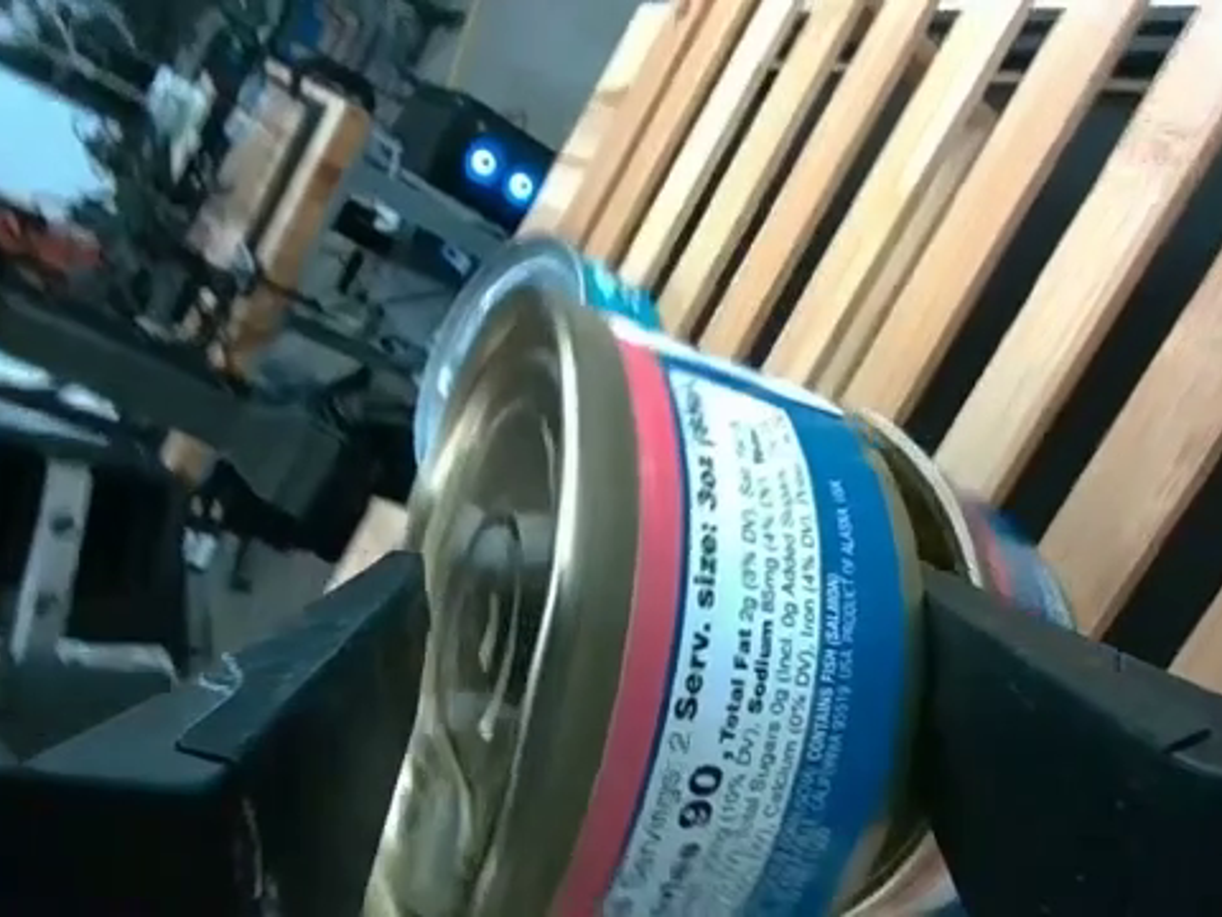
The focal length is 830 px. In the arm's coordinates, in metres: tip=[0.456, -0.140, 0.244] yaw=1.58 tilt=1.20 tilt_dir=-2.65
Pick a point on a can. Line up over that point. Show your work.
Can: pixel (658, 767)
Going straight down, the gripper lands at: (664, 595)
Gap right in the image ≈ 0.010 m
Gap up in the image ≈ -0.026 m
Image right, in the arm's axes = (cos(yaw), sin(yaw)) = (cos(1.58), sin(1.58)) = (-0.009, 1.000)
Image up, in the arm's axes = (-sin(yaw), cos(yaw)) = (-1.000, -0.009)
Move = gap right * image right + gap up * image up = 0.010 * (-0.009, 1.000) + (-0.026) * (-1.000, -0.009) = (0.026, 0.010) m
New position = tip + move = (0.456, -0.140) + (0.026, 0.010) = (0.482, -0.130) m
Length of the move = sqrt(0.026^2 + 0.010^2) = 0.028 m
Lined up before moving (within 0.02 m)? 0.028 >= 0.02, so no
